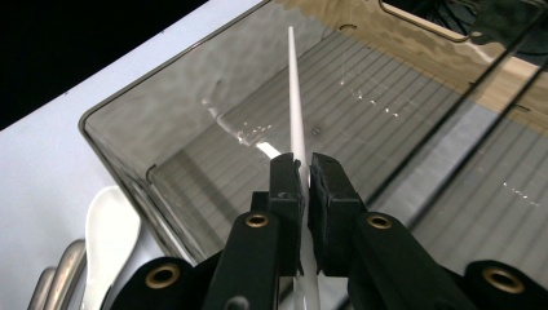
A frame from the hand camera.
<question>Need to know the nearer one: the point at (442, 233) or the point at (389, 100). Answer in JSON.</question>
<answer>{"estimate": "point at (442, 233)"}</answer>
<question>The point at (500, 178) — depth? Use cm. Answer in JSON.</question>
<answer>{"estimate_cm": 19.7}</answer>
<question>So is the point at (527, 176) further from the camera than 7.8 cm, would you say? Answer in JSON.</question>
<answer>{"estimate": true}</answer>
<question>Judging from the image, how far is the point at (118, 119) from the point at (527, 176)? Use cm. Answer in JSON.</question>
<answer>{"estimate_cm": 28.5}</answer>
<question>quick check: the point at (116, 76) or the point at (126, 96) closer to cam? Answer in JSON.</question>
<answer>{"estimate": "point at (126, 96)"}</answer>
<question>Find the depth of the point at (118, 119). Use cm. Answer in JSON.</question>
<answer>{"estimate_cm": 18.7}</answer>
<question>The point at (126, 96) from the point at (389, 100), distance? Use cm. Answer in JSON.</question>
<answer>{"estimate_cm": 20.6}</answer>
